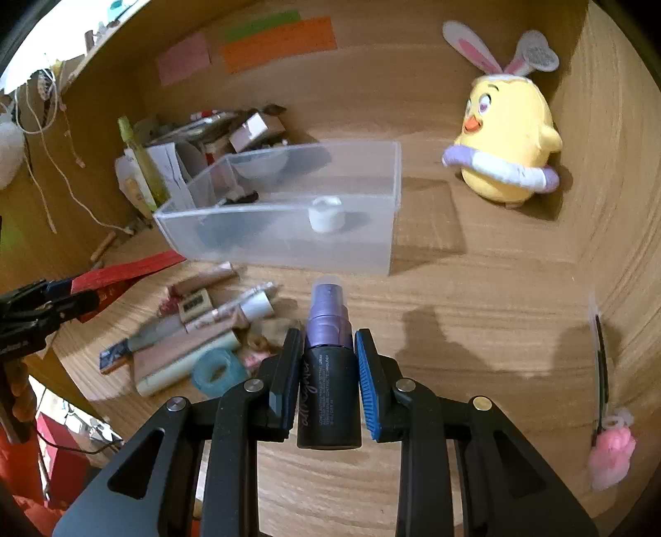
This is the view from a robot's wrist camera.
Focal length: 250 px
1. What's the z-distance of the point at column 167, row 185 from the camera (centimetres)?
37.3 centimeters
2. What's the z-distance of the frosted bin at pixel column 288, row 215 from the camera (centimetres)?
19.7 centimeters
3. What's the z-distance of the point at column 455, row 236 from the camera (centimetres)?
24.8 centimeters
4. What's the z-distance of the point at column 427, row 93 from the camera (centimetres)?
30.1 centimeters
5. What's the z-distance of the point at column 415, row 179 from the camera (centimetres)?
35.0 centimeters
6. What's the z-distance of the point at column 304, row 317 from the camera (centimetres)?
20.8 centimeters
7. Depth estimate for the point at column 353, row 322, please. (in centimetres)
19.7 centimeters
